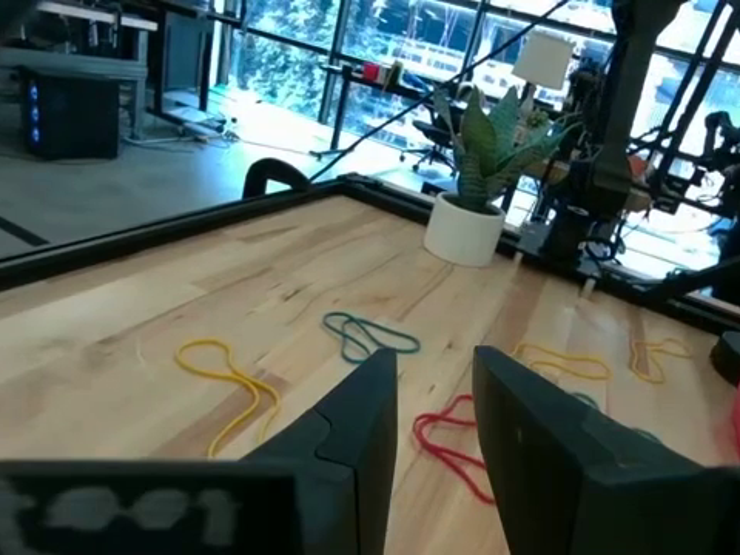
Query: Checking: how far is the spot at (591, 344) from my camera right now? In cm, please. Round it.
Result: About 54 cm
Query: From the camera, how far is the spot at (676, 282)? In cm, please. Round it.
Result: About 67 cm
Query: Check if the spot at (116, 164) is closer to camera than the spot at (336, 511).
Result: No
Query: For this image, determine the depth of the spot at (341, 440). In cm, please. Round it.
Result: About 7 cm
Query: Looking at this photo, what's the depth of the spot at (413, 350)? In cm, please. Round it.
Result: About 44 cm
Query: How far off is the spot at (622, 153) from whoever took this picture? In cm, please. Round it.
Result: About 65 cm
Query: What's the as-the-crow-flies distance from the spot at (591, 344) to the spot at (336, 511)? In cm, please. Round it.
Result: About 56 cm
